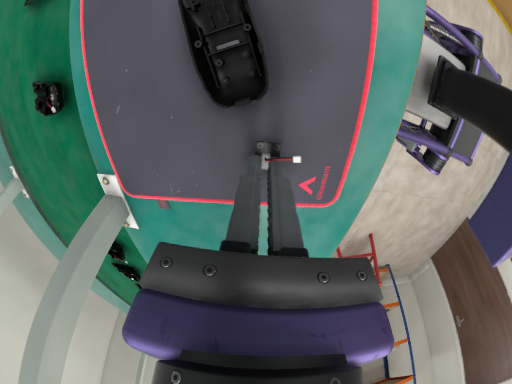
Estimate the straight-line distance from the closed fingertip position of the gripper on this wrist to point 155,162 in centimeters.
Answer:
11.0

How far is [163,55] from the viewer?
111 mm

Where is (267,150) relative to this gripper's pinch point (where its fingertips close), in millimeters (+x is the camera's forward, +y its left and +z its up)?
(-8, -2, 11)

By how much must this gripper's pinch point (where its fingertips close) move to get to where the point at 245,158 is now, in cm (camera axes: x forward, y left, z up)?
(0.3, 1.7, 0.6)

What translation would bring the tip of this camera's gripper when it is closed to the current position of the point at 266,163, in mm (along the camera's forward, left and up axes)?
(1, -2, 1)

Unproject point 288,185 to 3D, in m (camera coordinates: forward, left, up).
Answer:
(0.123, -0.021, 0.004)

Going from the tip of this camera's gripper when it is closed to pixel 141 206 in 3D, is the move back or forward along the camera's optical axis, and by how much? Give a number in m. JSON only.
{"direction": "forward", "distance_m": 0.057}

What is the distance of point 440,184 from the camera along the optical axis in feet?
3.348

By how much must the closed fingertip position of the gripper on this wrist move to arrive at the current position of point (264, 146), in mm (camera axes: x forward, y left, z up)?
(-10, 1, 14)

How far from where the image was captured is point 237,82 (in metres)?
0.123

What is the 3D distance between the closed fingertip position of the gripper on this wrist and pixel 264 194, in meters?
0.039

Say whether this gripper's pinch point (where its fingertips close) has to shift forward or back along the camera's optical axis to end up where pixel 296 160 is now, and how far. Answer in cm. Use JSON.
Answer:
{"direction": "back", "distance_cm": 3.0}

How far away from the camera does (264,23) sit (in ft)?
0.319

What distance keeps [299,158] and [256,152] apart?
0.041 metres

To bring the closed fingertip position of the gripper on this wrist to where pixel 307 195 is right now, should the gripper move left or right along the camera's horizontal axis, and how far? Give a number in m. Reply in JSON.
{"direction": "right", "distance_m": 0.045}

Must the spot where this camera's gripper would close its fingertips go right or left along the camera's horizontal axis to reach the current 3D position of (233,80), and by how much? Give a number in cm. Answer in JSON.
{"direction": "left", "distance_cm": 2.4}

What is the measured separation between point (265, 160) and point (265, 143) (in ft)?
0.049

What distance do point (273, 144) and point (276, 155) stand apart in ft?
0.035

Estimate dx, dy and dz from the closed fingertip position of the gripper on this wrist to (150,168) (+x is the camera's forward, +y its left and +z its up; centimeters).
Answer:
(1.4, 11.9, 0.1)

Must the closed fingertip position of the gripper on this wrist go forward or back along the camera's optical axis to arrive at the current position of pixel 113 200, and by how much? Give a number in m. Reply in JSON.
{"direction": "forward", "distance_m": 0.035}
